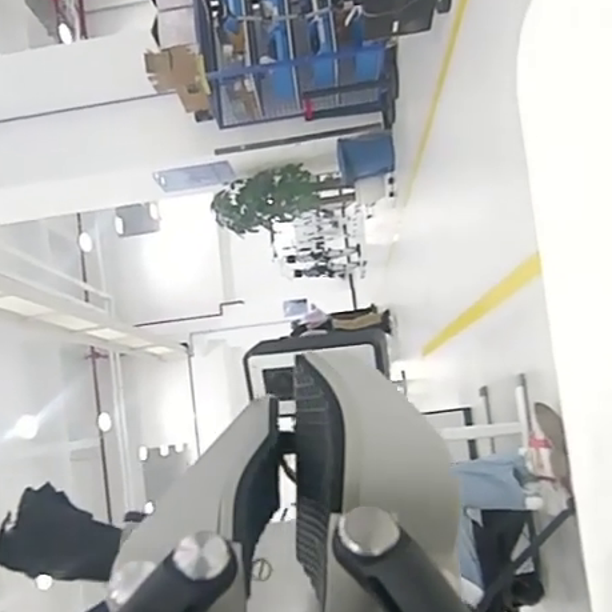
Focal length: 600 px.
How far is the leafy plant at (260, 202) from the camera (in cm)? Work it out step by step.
True span ~ 109.9 cm
Edge pixels: (218, 222), (315, 177)
Apparent span = sqrt((315 - 218)**2 + (222 - 177)**2) = 107 px
Depth = focal length * true span / apparent span = 600 * 109.9 / 107 = 616.3 cm
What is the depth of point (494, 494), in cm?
226.0
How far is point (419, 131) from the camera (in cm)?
441.1
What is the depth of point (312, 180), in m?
5.834
